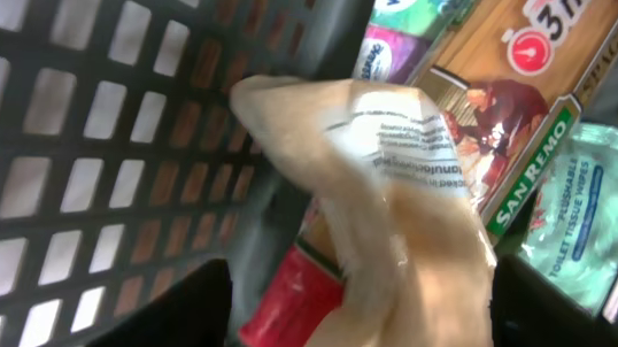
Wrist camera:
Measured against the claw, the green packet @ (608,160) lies right.
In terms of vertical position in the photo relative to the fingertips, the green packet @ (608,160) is further up.
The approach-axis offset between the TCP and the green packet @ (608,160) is 0.098 meters.
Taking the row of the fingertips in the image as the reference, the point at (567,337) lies below it.
